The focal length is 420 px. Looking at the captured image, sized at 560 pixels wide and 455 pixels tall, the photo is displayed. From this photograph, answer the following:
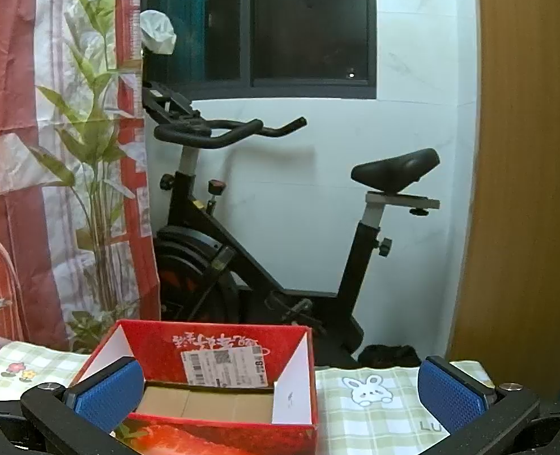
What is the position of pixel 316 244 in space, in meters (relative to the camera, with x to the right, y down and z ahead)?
(0.129, 0.061, 1.508)

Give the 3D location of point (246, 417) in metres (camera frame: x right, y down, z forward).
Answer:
(-0.052, 0.285, 0.591)

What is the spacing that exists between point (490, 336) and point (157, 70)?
1546 mm

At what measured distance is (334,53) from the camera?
4.803 ft

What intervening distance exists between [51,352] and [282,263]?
0.947 metres

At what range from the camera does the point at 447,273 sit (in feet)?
4.316

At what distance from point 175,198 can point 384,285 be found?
30.82 inches

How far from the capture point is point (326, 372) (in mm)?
728

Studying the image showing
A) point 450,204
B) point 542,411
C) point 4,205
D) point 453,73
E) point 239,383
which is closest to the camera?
point 542,411

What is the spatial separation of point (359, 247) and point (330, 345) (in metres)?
0.341

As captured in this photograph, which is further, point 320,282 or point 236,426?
point 320,282

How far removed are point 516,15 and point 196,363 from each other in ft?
2.774

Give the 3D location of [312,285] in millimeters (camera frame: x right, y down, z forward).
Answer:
(120, 212, 1541)

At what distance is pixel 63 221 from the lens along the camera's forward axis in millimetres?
918

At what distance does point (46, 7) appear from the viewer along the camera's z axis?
757 millimetres

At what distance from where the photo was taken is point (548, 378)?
758mm

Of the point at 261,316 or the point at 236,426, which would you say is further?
the point at 261,316

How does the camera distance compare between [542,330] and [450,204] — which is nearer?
[542,330]

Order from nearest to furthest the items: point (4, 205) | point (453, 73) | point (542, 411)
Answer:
point (542, 411) < point (4, 205) < point (453, 73)

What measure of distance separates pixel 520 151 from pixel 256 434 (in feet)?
2.169

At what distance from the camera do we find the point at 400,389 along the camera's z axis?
0.665m

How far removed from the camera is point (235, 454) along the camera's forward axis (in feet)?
1.379

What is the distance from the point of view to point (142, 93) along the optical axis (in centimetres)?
114.3
